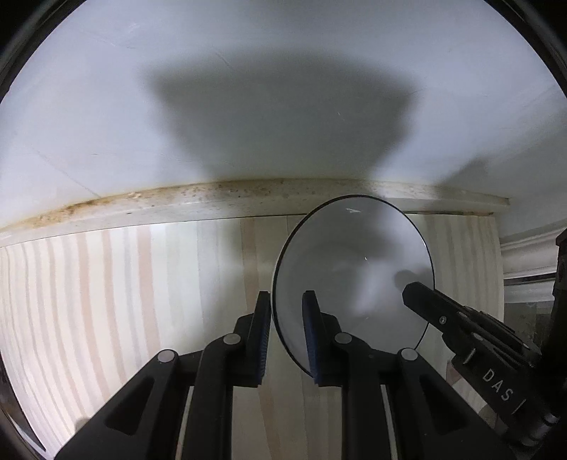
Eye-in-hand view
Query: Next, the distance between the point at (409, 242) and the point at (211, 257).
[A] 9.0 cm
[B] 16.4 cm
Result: B
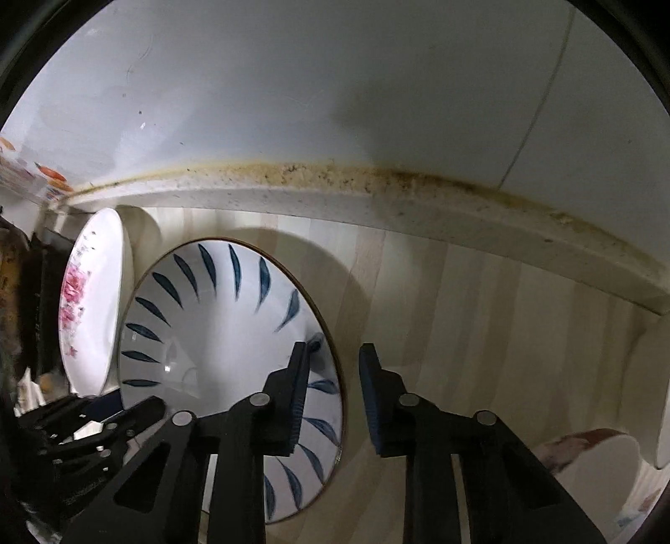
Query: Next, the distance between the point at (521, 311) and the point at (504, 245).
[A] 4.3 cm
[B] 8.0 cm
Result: A
